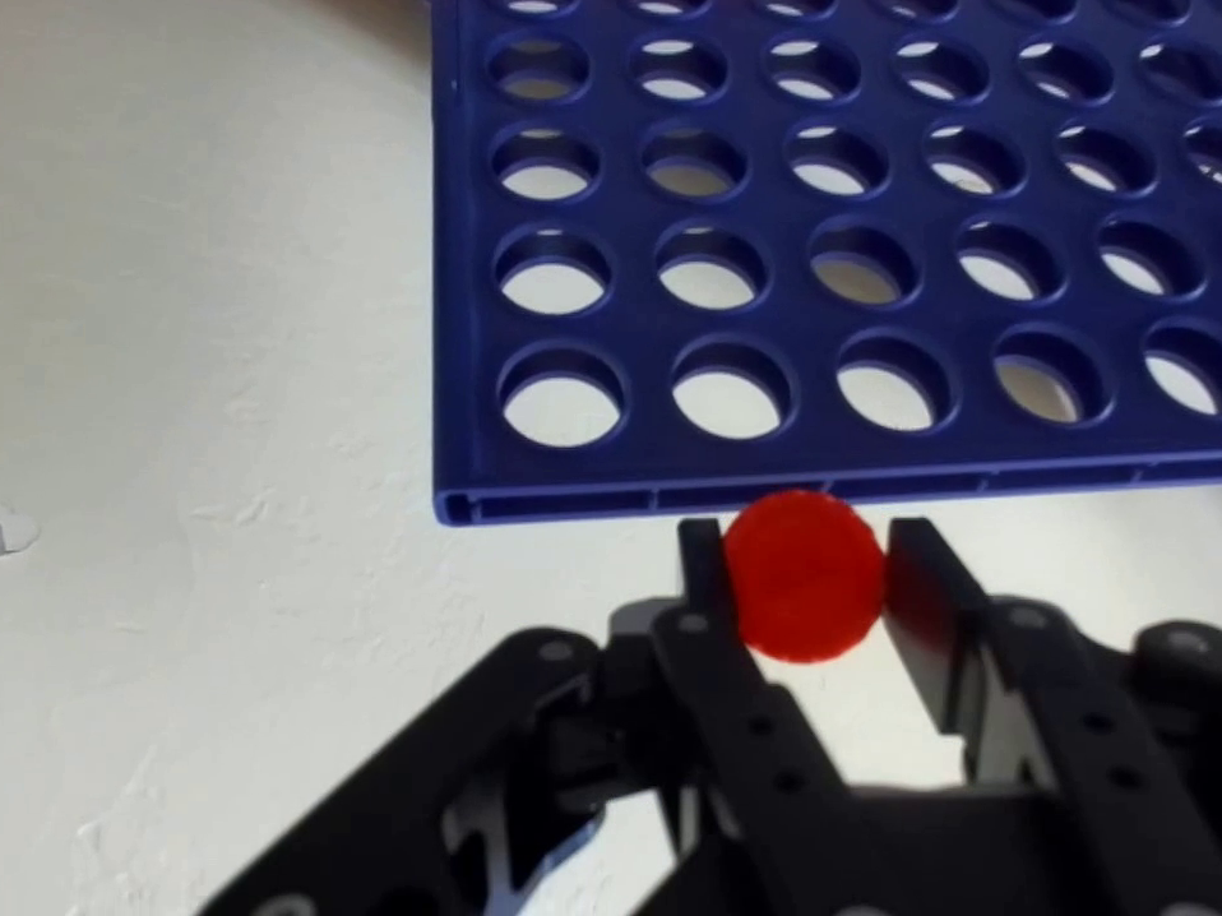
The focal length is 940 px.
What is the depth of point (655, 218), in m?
0.21
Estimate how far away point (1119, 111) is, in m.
0.24
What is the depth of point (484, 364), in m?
0.19
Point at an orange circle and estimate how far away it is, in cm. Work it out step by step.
Position in the image: (805, 587)
Opposite edges: (793, 491), (824, 661)
Size in the image = √((824 - 793)² + (661 - 491)²) = 173 px
Real size ≈ 3.0 cm
Depth = focal length · real size / size in the image = 940 · 3.0 / 173 = 16.3 cm
